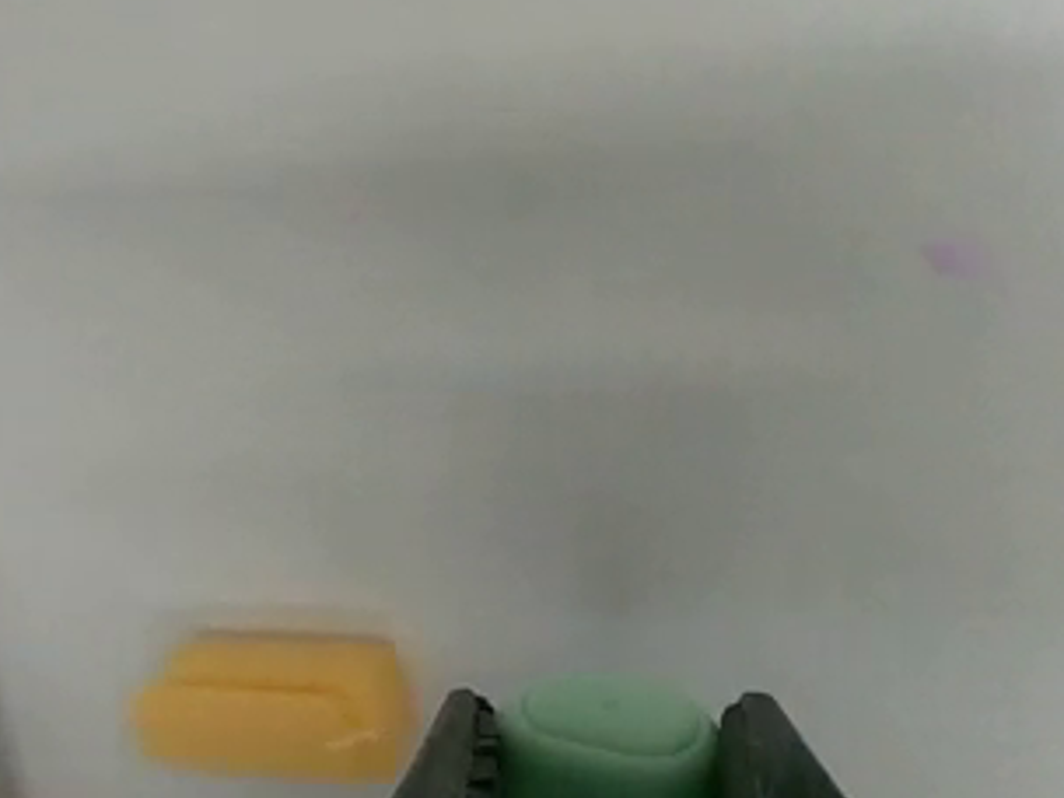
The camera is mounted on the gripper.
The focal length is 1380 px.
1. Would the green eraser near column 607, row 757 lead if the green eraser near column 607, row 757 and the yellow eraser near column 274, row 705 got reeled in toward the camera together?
Yes
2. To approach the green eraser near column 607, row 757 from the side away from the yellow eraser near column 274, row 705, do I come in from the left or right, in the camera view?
Right
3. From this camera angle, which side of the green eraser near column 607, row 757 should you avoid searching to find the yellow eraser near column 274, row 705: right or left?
Right
